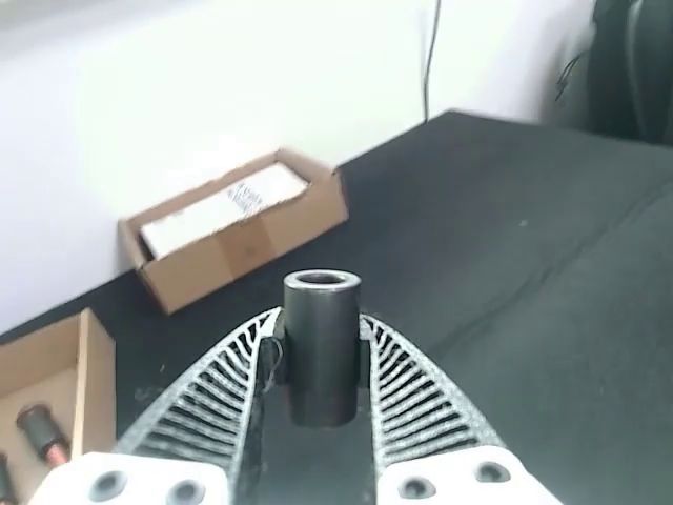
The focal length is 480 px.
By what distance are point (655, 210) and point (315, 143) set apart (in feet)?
1.119

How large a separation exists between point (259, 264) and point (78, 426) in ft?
0.646

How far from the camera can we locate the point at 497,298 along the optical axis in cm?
33.1

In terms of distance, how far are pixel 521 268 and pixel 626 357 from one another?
0.097 meters

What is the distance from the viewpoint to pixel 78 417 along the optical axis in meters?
0.279

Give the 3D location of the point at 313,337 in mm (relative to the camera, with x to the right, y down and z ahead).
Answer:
(-5, 22, 119)

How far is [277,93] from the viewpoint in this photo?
509 mm

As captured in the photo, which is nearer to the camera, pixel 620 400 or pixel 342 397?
pixel 342 397

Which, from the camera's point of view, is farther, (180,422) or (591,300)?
(591,300)

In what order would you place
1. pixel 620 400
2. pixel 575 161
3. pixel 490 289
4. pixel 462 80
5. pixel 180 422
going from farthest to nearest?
pixel 462 80
pixel 575 161
pixel 490 289
pixel 620 400
pixel 180 422

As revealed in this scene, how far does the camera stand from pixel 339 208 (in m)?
0.461

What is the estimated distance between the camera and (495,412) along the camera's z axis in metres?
0.263

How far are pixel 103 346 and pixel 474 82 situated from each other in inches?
21.75

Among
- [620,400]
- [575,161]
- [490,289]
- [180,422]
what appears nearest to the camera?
[180,422]

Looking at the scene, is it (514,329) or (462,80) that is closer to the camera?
(514,329)

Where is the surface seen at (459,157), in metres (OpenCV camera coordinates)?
(0.134, -0.096, 0.511)

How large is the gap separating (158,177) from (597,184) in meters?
0.402

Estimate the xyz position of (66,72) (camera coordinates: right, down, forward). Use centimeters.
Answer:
(-22.4, -14.7, 40.3)

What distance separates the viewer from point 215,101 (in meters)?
0.478

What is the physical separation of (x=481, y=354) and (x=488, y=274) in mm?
76

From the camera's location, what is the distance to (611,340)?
0.911 ft

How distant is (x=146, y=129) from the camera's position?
454 mm

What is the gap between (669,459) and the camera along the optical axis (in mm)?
218
